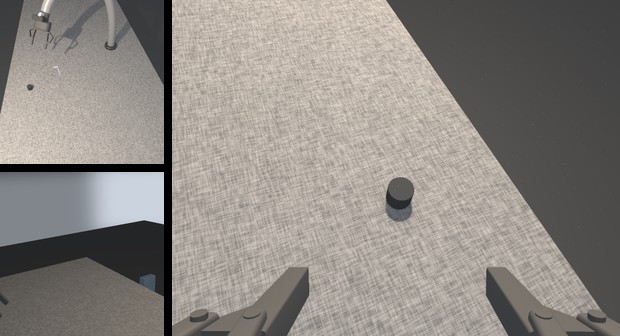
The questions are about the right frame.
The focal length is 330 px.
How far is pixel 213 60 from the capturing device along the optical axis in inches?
18.60

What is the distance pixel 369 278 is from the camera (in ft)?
1.109

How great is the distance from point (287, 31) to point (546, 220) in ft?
4.203

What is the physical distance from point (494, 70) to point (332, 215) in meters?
1.756

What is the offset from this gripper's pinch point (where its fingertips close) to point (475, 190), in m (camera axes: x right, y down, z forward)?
(0.099, -0.018, 0.276)

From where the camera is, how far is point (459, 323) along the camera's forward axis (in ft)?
1.070

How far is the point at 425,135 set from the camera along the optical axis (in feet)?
1.469

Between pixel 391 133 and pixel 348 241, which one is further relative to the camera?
pixel 391 133

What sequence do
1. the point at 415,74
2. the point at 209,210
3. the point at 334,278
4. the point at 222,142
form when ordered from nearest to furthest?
the point at 334,278 < the point at 209,210 < the point at 222,142 < the point at 415,74

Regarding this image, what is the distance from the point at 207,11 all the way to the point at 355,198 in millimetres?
411

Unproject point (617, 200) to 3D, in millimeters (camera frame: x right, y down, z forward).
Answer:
(1013, 149, 1508)

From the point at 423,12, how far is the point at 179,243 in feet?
6.902

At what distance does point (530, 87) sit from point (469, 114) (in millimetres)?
451

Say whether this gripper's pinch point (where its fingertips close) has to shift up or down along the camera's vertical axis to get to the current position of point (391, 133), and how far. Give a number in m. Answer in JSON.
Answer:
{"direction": "up", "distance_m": 0.093}

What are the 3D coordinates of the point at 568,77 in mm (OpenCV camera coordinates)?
(1012, -530, 1935)

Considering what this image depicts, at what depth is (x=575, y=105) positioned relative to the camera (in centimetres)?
181.7

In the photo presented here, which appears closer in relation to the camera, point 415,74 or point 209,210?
point 209,210

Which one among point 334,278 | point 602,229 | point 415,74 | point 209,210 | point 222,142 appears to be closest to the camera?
point 334,278

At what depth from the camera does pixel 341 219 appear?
1.211 feet

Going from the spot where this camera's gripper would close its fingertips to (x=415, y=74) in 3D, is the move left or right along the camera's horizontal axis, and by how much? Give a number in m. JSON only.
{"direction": "right", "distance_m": 0.029}

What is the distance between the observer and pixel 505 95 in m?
1.789

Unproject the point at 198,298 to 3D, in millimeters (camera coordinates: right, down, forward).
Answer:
(-186, 123, 309)

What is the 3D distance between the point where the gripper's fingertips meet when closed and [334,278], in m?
0.219

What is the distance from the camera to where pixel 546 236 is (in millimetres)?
389

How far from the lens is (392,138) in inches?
17.25

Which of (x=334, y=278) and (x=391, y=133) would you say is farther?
(x=391, y=133)

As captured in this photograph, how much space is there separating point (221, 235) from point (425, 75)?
0.356 metres
